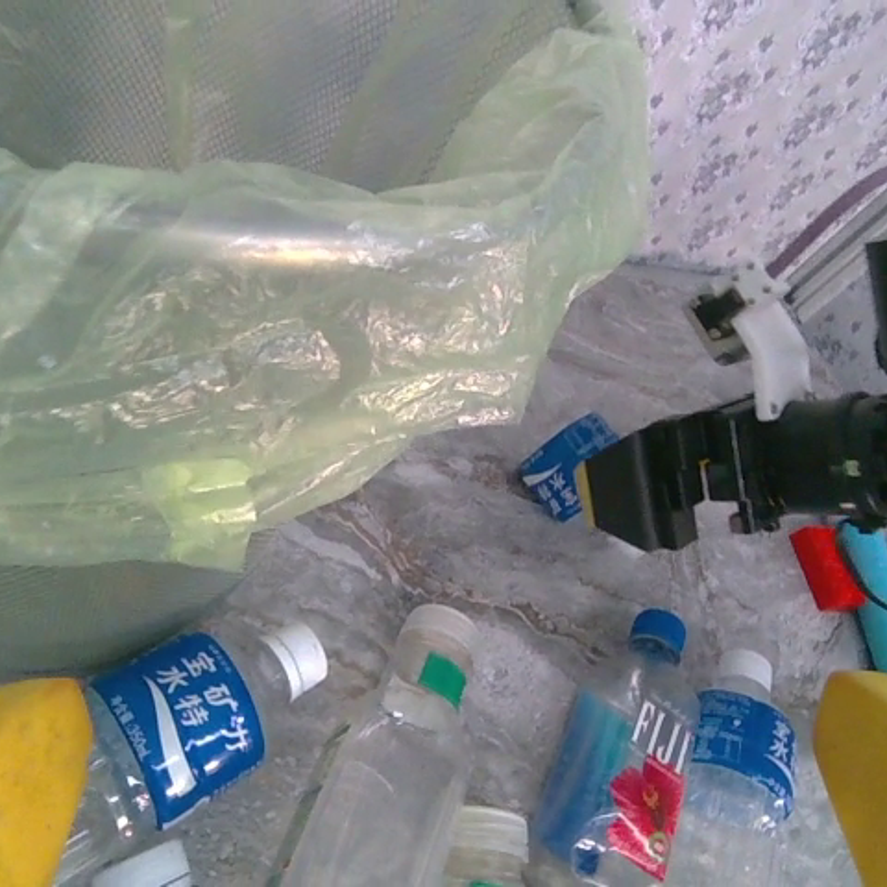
Left/right direction to push the green sticker to the bin at (209, 315): left.
the depth move for the green sticker to reach the bin at (209, 315), relative to the camera, is closer
For the bin at (209, 315) versus the green sticker in the camera frame, the vertical direction is up.
